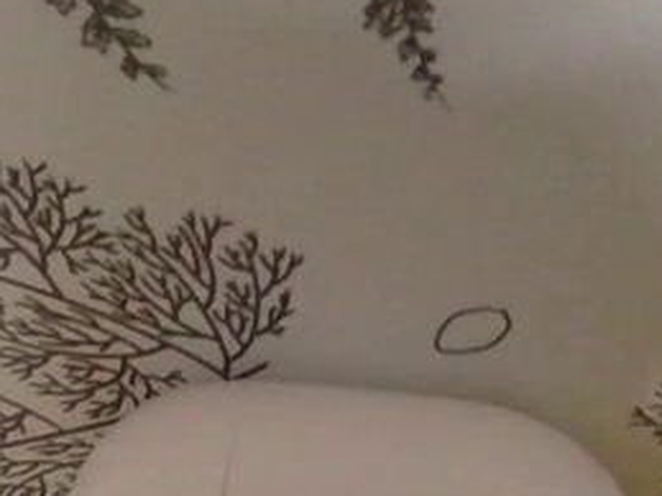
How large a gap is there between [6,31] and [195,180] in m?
0.016

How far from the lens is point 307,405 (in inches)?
2.92

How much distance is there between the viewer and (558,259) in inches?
2.74

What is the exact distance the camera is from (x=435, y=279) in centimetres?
7.2

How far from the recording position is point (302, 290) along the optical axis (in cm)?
7.5

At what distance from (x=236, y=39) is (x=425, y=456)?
31 mm

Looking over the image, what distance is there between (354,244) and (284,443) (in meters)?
0.015

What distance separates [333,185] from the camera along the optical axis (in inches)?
2.68

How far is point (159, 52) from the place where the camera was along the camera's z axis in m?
0.063

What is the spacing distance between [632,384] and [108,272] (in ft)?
0.134

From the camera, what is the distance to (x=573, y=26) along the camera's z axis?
0.191ft

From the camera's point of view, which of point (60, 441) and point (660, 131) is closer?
point (660, 131)

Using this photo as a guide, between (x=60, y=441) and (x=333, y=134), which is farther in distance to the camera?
(x=60, y=441)

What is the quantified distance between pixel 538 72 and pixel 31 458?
6.0 centimetres

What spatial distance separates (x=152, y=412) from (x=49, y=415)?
0.017 m

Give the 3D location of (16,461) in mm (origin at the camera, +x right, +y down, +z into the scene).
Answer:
(-29, 20, 93)

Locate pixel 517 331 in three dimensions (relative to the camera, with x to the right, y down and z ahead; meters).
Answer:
(0.014, 0.006, 0.075)

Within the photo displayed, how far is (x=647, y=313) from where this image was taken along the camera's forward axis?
0.072m

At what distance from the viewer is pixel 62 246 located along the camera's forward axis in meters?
0.075

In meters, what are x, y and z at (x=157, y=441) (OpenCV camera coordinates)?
(-0.012, 0.014, 0.071)
